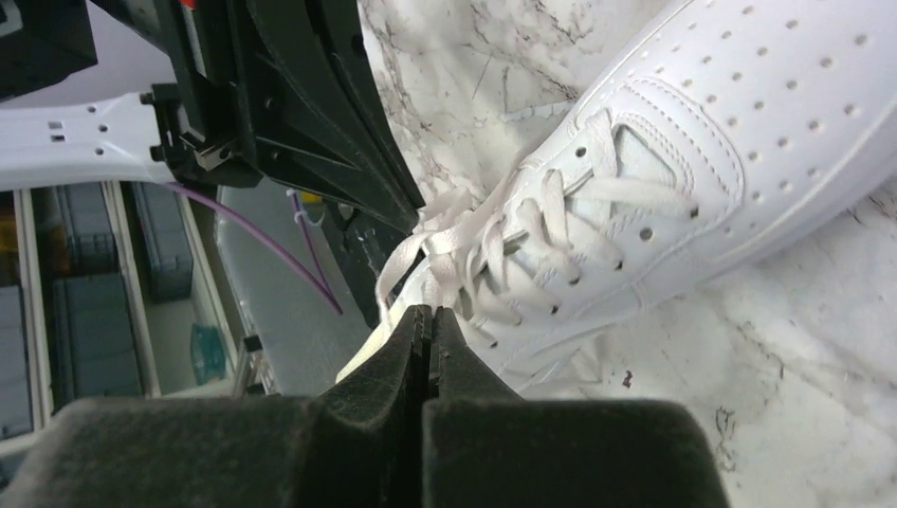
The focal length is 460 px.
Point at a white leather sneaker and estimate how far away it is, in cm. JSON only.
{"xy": [724, 140], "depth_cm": 12.8}
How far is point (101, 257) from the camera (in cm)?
209.2
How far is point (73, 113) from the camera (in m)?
0.35
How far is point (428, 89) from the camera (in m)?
0.33
